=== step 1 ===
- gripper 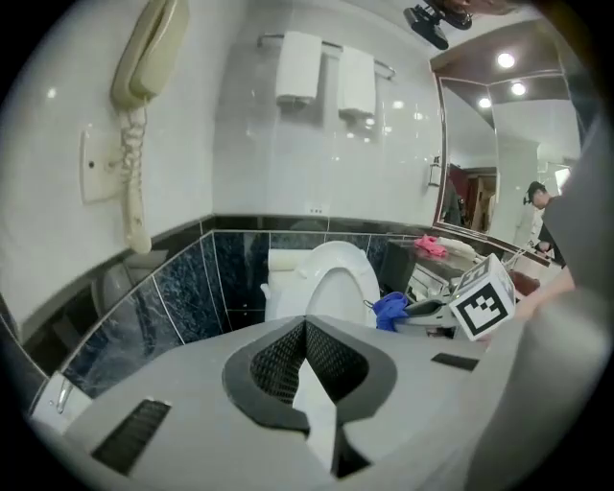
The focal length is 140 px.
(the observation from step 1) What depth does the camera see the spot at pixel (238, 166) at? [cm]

45.7 cm

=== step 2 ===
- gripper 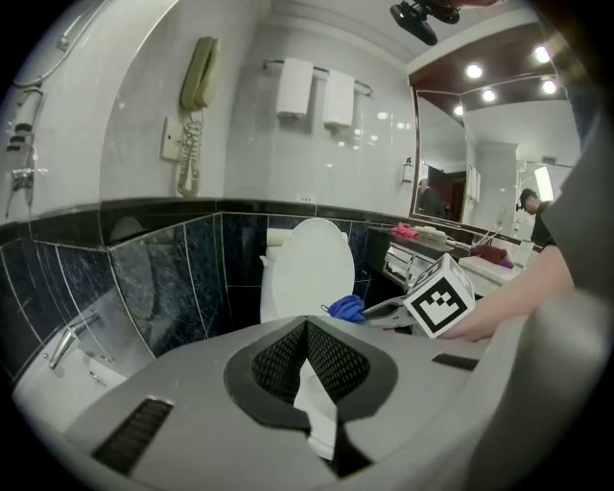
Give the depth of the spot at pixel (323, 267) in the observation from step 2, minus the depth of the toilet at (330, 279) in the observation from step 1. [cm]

14.3 cm

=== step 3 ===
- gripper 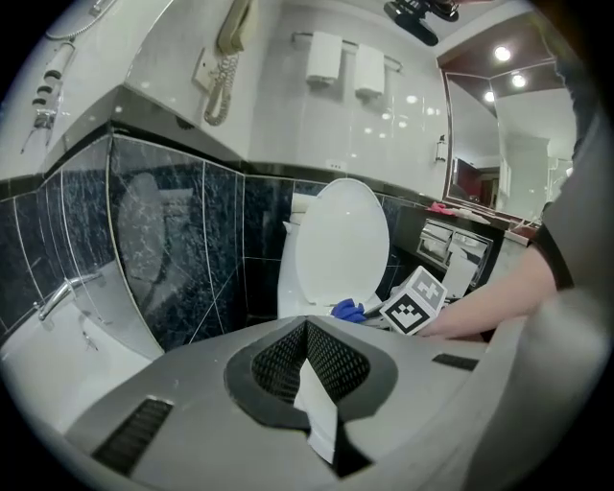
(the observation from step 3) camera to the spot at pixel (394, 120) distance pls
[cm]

54.7 cm

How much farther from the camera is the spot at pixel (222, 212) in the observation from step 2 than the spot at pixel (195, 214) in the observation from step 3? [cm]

34.9 cm

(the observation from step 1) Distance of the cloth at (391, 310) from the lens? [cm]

22.1 cm

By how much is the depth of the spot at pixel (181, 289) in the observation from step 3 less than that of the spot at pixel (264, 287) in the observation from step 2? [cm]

39.5 cm

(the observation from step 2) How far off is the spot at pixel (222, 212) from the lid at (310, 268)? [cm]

48.6 cm

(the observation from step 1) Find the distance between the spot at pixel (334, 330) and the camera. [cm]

8.3 cm

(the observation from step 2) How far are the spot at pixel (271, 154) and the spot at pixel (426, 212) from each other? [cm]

105.0 cm

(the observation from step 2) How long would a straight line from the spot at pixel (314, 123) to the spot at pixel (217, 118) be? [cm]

44.9 cm

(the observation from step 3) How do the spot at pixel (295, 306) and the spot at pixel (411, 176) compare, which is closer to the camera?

The spot at pixel (295, 306)

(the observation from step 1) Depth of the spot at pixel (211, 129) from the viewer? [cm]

37.5 cm

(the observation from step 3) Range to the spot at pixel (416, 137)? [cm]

58.1 cm

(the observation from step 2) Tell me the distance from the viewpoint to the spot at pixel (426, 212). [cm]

83.3 cm

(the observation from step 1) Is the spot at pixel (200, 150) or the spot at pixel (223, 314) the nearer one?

The spot at pixel (200, 150)

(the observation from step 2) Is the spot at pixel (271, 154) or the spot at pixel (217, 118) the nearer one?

The spot at pixel (217, 118)

